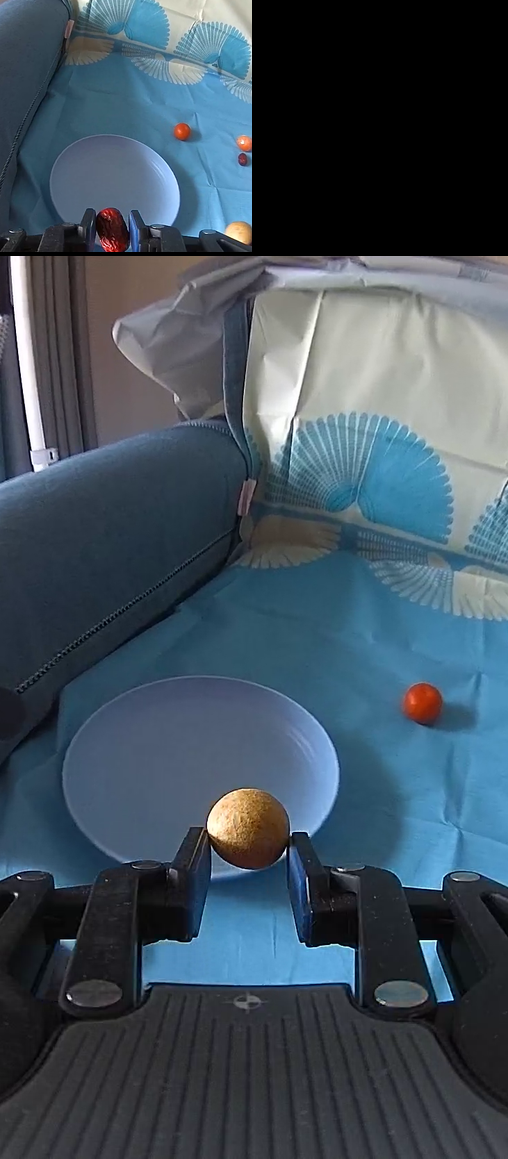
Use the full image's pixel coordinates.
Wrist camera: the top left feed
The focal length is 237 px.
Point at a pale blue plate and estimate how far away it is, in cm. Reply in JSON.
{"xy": [114, 174], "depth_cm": 38.3}
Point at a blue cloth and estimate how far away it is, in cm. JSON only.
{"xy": [216, 104], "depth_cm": 58.8}
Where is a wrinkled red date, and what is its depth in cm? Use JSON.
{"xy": [112, 235], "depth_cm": 12.9}
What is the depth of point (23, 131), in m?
0.376
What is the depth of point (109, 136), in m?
0.405
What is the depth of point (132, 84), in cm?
56.1
